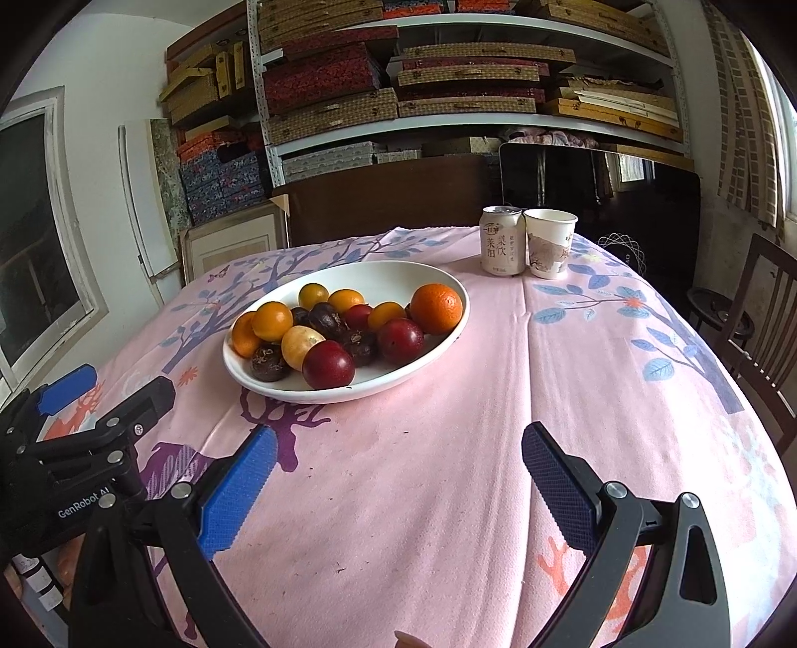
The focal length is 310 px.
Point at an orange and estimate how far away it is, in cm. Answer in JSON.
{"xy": [436, 307], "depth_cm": 25.1}
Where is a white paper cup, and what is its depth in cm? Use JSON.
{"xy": [549, 228], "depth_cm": 32.6}
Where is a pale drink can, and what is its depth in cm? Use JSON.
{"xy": [502, 226], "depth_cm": 35.7}
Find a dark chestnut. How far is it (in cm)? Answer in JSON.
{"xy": [269, 368], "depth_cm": 25.1}
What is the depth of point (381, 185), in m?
1.070
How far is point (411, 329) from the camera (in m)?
0.245
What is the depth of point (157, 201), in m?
1.037
